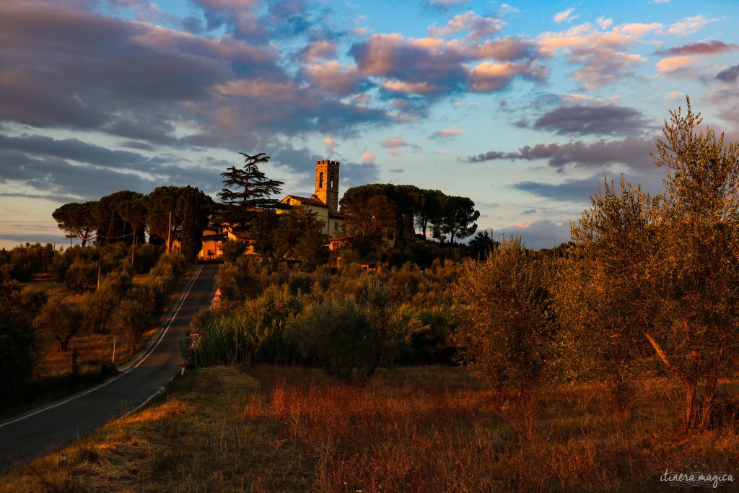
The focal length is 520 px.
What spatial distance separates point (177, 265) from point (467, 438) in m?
69.5

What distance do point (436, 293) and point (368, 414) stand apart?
150ft

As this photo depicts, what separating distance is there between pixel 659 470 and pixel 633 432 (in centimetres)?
435

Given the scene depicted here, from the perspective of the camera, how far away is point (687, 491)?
11.6 metres

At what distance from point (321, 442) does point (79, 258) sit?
72803mm

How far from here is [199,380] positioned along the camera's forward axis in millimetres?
26953

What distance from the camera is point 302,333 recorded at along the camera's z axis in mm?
27703

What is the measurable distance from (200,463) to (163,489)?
5.66 feet

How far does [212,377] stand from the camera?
91.5ft

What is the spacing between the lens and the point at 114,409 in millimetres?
25438

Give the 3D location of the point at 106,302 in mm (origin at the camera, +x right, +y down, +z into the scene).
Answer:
(-27700, 5928, 54625)

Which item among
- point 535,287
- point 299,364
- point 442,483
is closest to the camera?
point 442,483

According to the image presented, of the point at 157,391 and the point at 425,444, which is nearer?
the point at 425,444

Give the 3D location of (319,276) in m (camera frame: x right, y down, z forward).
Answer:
(-6.74, 4.08, 69.75)

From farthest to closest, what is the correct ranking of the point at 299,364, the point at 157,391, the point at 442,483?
the point at 299,364 → the point at 157,391 → the point at 442,483

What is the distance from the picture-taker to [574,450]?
12859mm

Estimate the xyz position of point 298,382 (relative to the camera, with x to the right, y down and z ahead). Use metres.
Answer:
(-3.51, 6.69, 25.59)

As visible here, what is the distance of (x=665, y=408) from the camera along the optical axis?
20984 millimetres

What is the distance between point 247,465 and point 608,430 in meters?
11.6

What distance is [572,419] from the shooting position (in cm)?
1878

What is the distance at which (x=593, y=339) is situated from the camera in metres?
17.1
